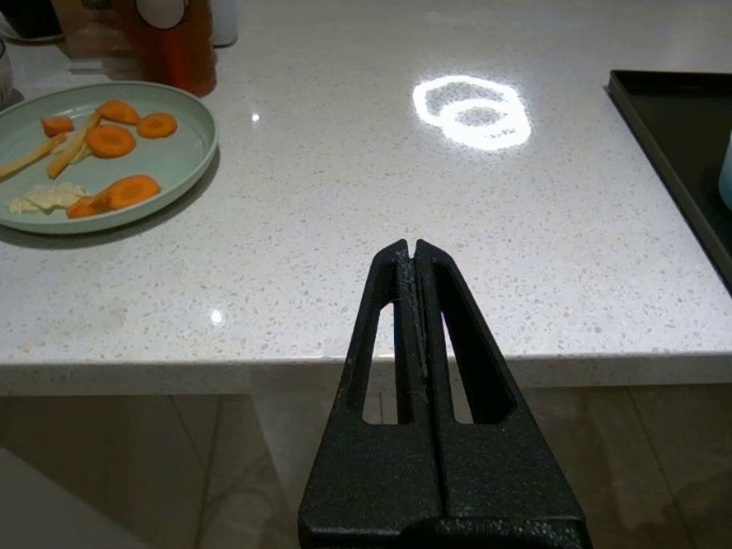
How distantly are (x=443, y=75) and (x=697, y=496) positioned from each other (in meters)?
1.091

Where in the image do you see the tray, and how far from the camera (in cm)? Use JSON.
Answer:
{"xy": [694, 100], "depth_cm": 55.7}

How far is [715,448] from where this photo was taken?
1219 millimetres

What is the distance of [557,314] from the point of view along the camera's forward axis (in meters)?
0.354

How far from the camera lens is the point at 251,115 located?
20.61 inches

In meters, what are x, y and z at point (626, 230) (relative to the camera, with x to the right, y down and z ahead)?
(0.202, -0.034, 0.415)

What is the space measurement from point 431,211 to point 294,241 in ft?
0.364

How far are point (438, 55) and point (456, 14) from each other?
135 millimetres

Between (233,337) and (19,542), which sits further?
(19,542)

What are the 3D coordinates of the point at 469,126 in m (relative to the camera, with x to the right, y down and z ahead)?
(0.099, -0.141, 0.517)

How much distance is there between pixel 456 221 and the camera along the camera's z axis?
41.9cm

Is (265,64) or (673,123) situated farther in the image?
(265,64)

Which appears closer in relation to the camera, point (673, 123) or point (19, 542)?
point (19, 542)

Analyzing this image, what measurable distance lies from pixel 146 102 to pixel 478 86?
0.333 metres

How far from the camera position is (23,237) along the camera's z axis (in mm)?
396

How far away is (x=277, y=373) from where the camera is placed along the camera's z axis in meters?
0.330

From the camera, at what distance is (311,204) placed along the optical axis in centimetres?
43.1

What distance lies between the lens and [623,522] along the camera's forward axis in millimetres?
1100
